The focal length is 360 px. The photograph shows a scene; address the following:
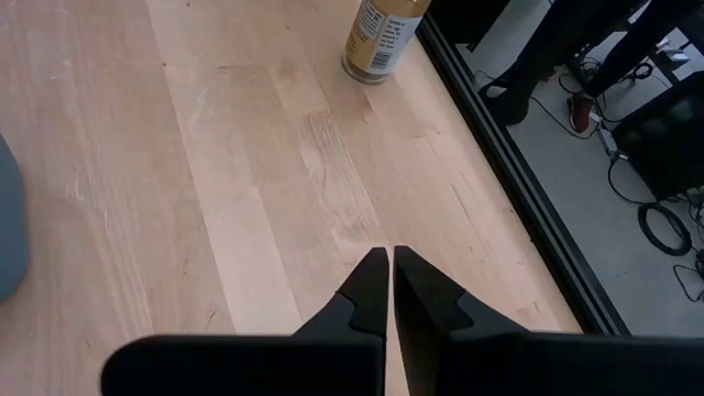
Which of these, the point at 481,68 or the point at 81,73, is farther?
the point at 481,68

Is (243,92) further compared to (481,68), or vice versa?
(481,68)

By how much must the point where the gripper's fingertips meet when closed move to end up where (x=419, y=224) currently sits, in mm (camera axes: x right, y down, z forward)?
(51, 4, 225)

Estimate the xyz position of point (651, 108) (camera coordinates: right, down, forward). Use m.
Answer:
(1.536, -0.475, 1.821)

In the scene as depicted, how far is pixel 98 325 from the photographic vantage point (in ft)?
0.73

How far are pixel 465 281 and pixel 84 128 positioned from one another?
34.1 centimetres

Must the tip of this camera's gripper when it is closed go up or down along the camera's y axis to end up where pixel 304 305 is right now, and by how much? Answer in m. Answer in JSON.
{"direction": "down", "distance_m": 0.061}

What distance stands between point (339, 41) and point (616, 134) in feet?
7.12

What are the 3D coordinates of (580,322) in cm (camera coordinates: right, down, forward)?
(21.8, 11.8, 34.1)

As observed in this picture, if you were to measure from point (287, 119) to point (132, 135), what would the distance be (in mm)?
130

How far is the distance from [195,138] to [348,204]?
142mm

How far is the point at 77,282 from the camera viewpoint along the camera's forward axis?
23.0cm

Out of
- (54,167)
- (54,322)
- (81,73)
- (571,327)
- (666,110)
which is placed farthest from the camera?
(666,110)

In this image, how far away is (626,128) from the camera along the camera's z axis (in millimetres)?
1933

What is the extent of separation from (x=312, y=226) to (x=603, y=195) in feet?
6.38

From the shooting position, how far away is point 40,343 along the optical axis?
21.1cm

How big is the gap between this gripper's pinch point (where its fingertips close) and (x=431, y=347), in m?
0.04

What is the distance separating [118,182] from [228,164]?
0.264 feet

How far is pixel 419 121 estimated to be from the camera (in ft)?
1.29

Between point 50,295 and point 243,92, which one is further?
point 243,92

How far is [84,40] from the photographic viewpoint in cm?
30.6

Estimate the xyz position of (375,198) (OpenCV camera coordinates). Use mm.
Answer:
(20, -2, 331)

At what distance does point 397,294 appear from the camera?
90mm

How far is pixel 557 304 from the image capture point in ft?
1.13

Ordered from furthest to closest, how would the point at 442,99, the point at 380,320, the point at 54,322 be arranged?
the point at 442,99 → the point at 54,322 → the point at 380,320

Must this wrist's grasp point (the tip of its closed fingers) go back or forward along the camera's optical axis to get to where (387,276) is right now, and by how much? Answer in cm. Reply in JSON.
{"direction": "back", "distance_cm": 2.4}

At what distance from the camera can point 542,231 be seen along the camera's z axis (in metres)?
0.36
